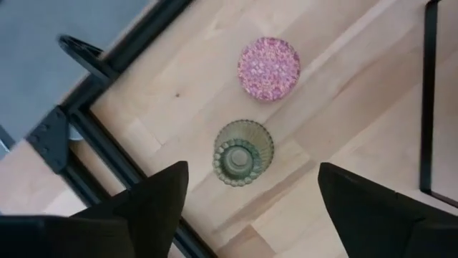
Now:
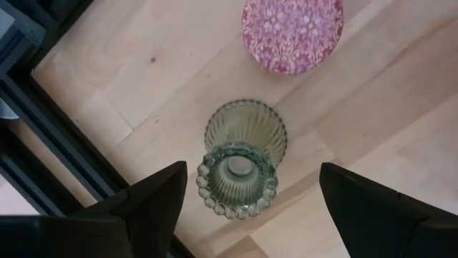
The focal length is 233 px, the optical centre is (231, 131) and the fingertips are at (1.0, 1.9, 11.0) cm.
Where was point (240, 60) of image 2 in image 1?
[237, 93]
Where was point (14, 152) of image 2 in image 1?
[75, 165]
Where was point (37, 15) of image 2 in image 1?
[104, 69]
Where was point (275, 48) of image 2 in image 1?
[259, 84]
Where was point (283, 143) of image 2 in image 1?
[270, 149]
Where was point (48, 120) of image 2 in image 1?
[103, 139]
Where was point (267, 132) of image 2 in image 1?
[258, 140]
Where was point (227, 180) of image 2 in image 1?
[231, 167]
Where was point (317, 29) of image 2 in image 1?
[284, 71]
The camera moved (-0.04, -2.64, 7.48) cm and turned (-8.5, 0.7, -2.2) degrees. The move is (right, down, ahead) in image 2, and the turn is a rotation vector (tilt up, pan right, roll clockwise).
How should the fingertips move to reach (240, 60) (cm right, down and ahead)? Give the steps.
Match in image 1: (237, 93)
Lens distortion: small
Corrected for the turn = (237, 93) rotated by (8.5, -0.7, 2.2) degrees = (237, 57)
Parallax in x = 237 - 240 = -3 px, too small to triangulate
Estimated depth ≈ 18.4 cm
Right of the camera = (x - centre x) * depth / focal length = (240 - 231) * 18.4 / 233 = 0.7 cm
Down from the camera = (y - centre y) * depth / focal length = (60 - 131) * 18.4 / 233 = -5.6 cm
From the fingertips = (right, down, depth) - fingertips = (0.7, -5.6, 18.4) - (1.0, 1.9, 11.0) = (-0.3, -7.5, 7.4) cm
Between the fingers? no
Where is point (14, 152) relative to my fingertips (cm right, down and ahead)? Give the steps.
Match in image 1: (75, 165)
Lens distortion: small
Corrected for the turn = (75, 165) rotated by (8.5, -0.7, 2.2) degrees = (72, 124)
Parallax in x = 72 - 14 = 58 px
Pixels from centre = 72 - 231 = -159 px
Depth = (focal length * move right - pixels from centre * move ahead) / parallax = (233 * (-0.04) - (-159) * 7.48) / 58 = (-9.32 - (-1189.32)) / 58 = 1180 / 58 = 20.3 cm
Right of the camera ≈ -19.2 cm
Down from the camera ≈ 1.9 cm
From the fingertips = (right, down, depth) - fingertips = (-19.2, 1.9, 20.3) - (1.0, 1.9, 11.0) = (-20.2, 0.0, 9.3) cm
Between the fingers? no
